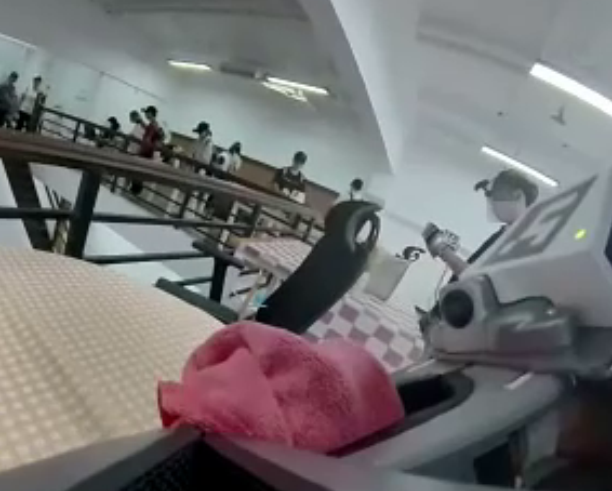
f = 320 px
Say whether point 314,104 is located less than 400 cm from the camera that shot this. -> Nope
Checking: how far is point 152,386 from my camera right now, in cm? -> 43.7 cm
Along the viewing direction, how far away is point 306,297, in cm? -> 122.1 cm
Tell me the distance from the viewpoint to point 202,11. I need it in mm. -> 5375 mm
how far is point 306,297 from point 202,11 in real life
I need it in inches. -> 257.1 in
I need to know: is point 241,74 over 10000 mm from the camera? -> Nope
